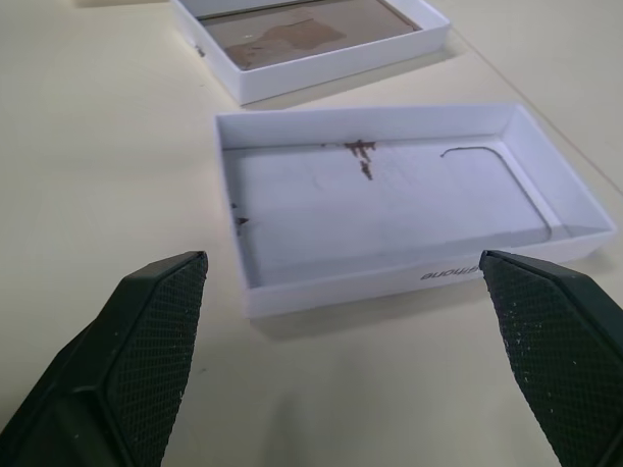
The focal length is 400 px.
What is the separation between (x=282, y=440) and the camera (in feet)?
0.45

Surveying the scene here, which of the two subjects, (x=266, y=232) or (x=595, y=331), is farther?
(x=266, y=232)

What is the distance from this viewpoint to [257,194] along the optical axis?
0.20 meters

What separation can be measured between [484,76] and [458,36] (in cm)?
5.7

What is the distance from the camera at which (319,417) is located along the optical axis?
146mm

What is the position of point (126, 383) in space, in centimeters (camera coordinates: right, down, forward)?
(-2.8, 2.3, 6.0)

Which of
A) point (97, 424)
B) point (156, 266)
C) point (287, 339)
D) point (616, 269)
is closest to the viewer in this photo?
point (97, 424)

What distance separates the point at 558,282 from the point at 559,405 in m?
0.02

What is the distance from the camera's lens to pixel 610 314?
67 millimetres

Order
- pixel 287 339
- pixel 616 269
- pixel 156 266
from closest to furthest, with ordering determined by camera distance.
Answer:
pixel 156 266 < pixel 287 339 < pixel 616 269

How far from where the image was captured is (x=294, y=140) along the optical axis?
22.2cm

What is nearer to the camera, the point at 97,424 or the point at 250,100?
the point at 97,424

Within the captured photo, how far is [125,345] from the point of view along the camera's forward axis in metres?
0.06

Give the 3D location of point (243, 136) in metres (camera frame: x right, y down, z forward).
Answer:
(-0.036, -0.051, 0.210)

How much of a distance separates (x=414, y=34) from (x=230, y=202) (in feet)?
0.62

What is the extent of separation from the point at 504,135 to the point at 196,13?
0.742 feet

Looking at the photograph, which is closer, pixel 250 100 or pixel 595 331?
pixel 595 331

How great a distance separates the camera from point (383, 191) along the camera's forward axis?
21.9 centimetres

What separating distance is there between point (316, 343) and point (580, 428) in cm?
10.6

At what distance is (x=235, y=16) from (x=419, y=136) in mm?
163

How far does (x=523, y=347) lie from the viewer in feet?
0.27

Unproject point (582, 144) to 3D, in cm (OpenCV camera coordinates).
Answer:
(18.9, -6.2, 27.9)

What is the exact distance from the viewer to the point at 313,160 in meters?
0.22
